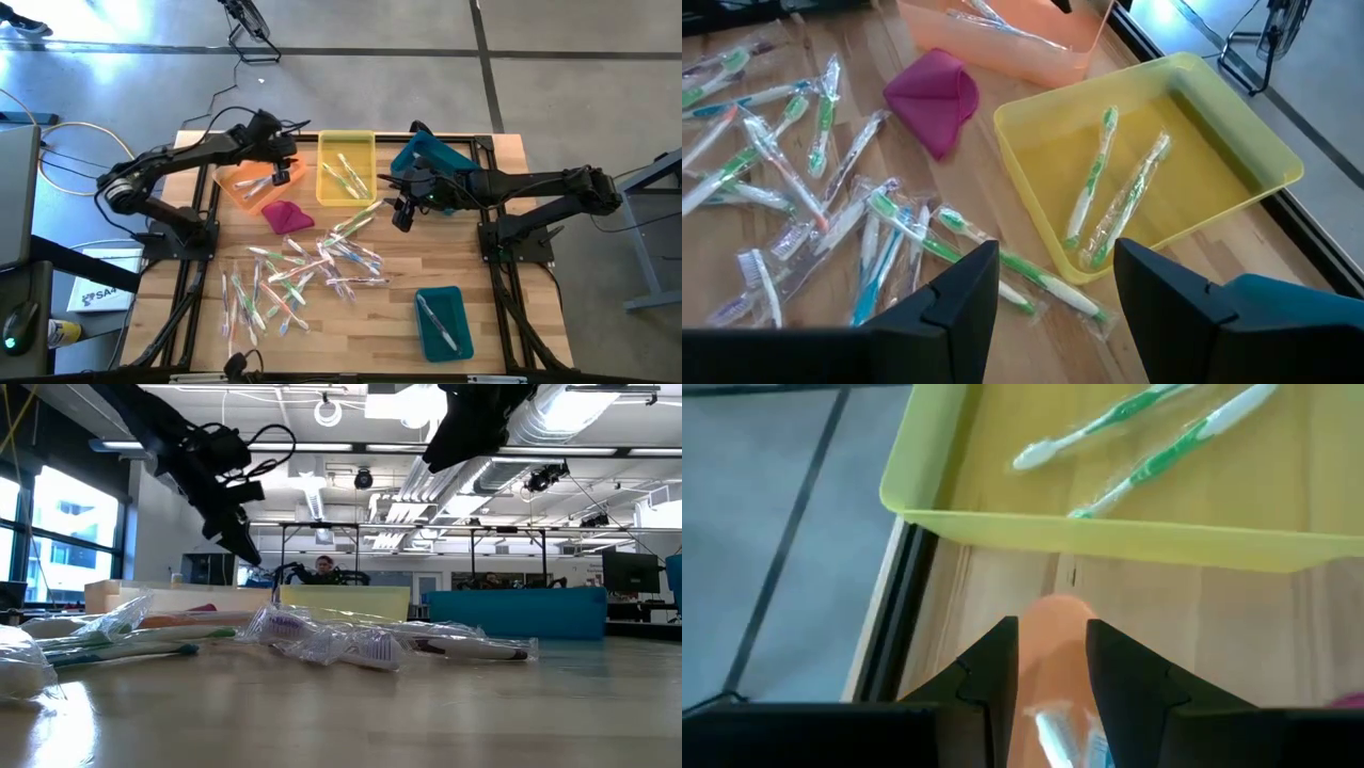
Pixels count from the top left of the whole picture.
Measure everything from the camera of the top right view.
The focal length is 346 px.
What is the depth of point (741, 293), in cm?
29.9
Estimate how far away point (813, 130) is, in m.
0.389
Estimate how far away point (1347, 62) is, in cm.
181.7
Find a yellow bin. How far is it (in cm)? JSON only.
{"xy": [1235, 160], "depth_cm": 38.4}
